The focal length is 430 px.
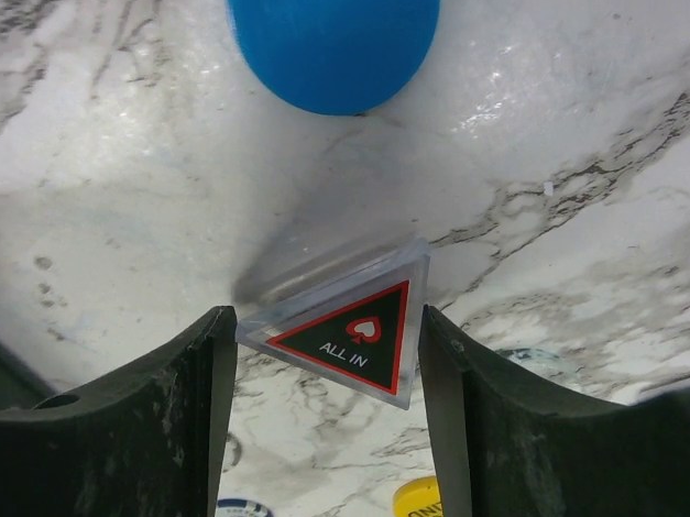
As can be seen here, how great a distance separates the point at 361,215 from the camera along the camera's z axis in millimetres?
137

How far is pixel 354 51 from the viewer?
0.106 metres

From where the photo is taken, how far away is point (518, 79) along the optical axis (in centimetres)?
11.3

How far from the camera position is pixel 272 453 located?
8.30 inches

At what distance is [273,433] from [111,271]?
4.11 inches

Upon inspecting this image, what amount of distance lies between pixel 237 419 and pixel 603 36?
195 millimetres

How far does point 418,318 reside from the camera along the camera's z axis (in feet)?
0.465

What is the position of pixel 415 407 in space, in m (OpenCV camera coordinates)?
(0.031, 0.065, 0.188)

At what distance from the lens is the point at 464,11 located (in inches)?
4.12

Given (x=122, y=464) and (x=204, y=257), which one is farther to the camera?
(x=204, y=257)

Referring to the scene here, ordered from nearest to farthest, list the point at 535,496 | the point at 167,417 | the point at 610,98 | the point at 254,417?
the point at 535,496 → the point at 167,417 → the point at 610,98 → the point at 254,417

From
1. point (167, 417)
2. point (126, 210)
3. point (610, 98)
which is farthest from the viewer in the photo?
point (126, 210)

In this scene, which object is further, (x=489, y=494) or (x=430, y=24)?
(x=430, y=24)

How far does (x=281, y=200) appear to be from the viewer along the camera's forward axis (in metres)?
0.135

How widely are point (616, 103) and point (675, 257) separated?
6.2cm

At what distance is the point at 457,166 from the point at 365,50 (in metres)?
0.042

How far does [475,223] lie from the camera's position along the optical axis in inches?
5.39

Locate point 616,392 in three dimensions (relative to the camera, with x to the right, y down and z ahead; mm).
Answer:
(115, 57, 179)

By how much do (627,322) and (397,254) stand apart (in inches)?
3.68

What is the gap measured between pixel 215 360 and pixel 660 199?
0.140m

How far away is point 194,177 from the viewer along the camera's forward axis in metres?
0.131

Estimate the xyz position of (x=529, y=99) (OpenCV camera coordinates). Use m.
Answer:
(0.050, -0.043, 0.115)
